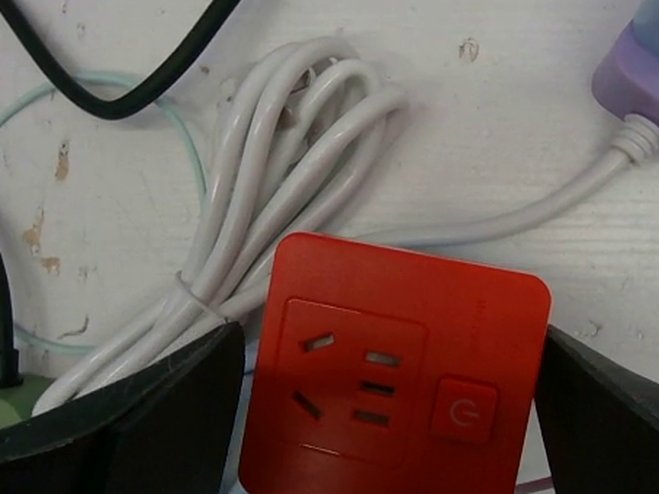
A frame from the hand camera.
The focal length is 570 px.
Prompt: Please tell me the depth of the spot at (495, 371) as seen from the camera. I need it in centimetres.
Response: The depth of the spot at (495, 371) is 11.1 centimeters.

Prompt: Under 6 centimeters from the camera, the spot at (353, 423)? Yes or no?
Response: no

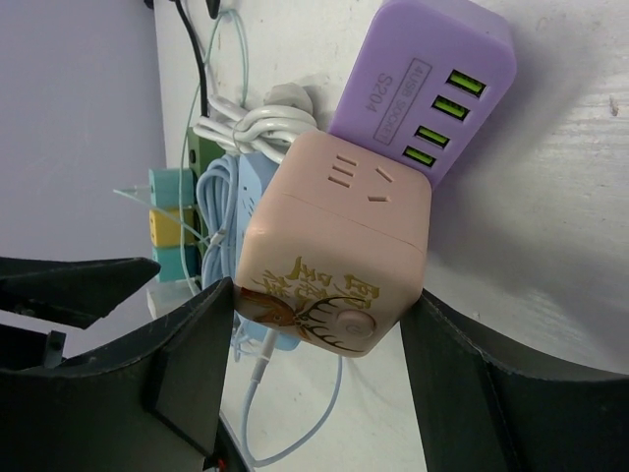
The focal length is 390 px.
Prompt: Please tell me the depth of the spot at (358, 106) as seen from the camera. I need it in centimetres.
Response: The depth of the spot at (358, 106) is 13.8 centimeters.

Prompt: Under 40 centimeters from the camera, the spot at (126, 126)? Yes or no?
Response: no

